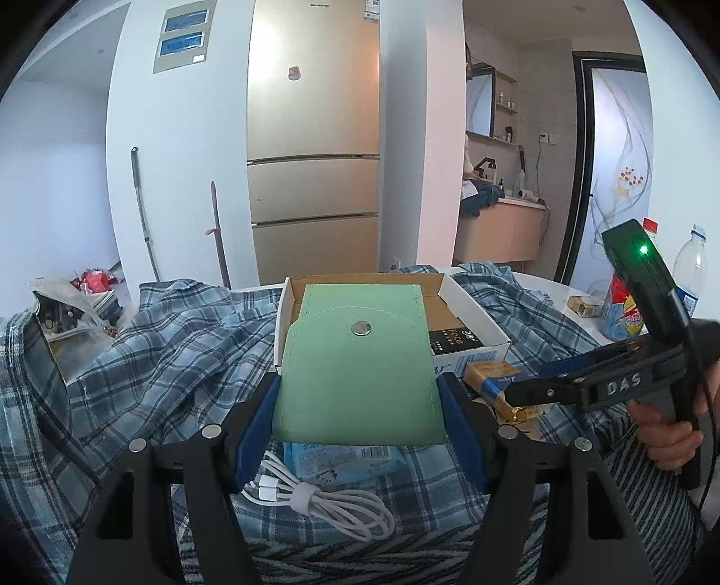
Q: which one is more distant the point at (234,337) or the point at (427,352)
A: the point at (234,337)
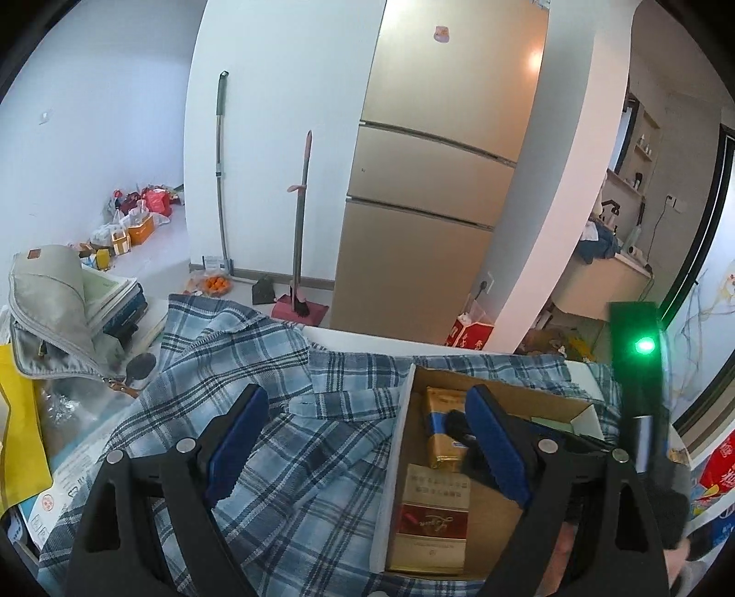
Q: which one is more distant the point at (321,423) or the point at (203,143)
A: the point at (203,143)
